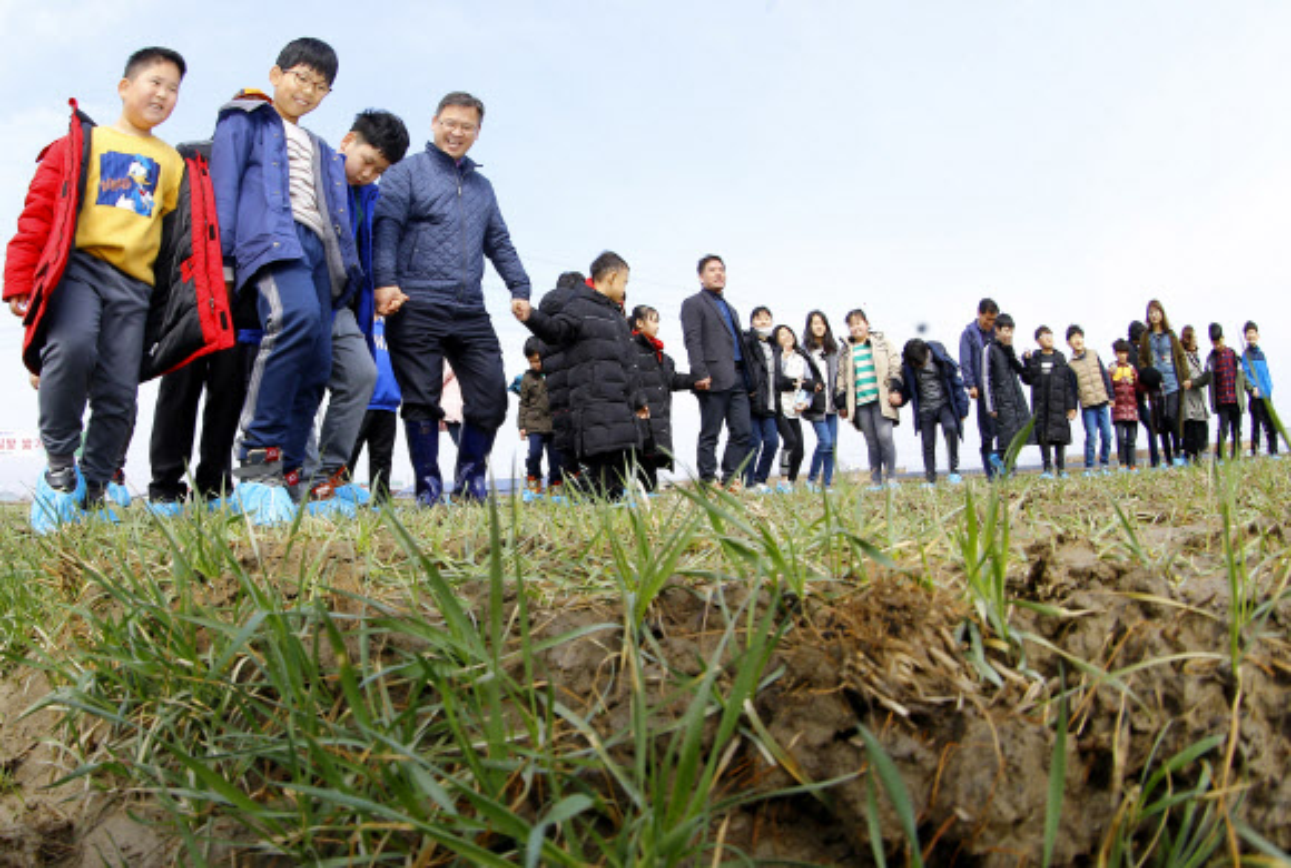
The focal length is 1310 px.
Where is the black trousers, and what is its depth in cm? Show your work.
Pixel: (185, 421)
Opposite edges: (170, 499), (239, 343)
Span in pixels = √((239 − 170)² + (499 − 343)²) = 171 px
Actual span ≈ 58.1 cm
Depth = focal length × actual span / span in pixels = 1310 × 58.1 / 171 = 445.1 cm
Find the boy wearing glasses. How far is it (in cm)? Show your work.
Pixel: (283, 265)
Opposite edges: (279, 519), (288, 43)
Span in pixels = √((288 − 279)² + (519 − 43)²) = 476 px
Actual span ≈ 151.8 cm
Depth = focal length × actual span / span in pixels = 1310 × 151.8 / 476 = 417.8 cm
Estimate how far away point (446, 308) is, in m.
5.106
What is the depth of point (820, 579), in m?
2.441
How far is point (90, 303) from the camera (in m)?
3.999
